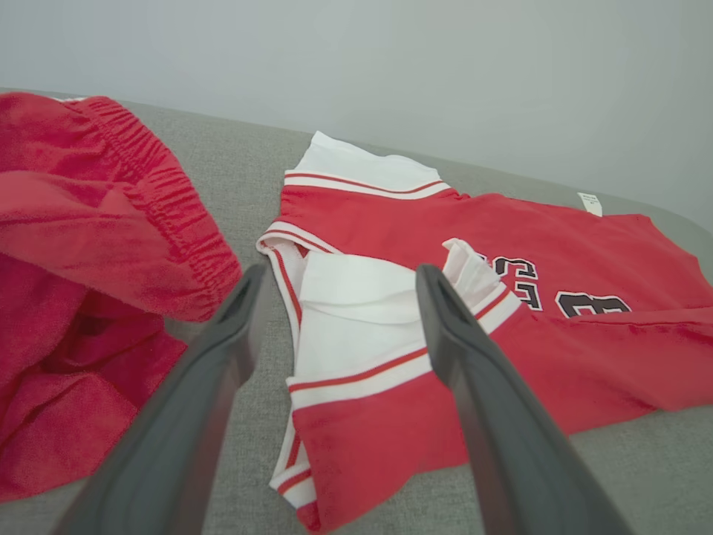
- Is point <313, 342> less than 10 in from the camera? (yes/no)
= yes
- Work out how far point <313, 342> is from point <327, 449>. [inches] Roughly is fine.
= 2
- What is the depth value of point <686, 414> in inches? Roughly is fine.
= 9
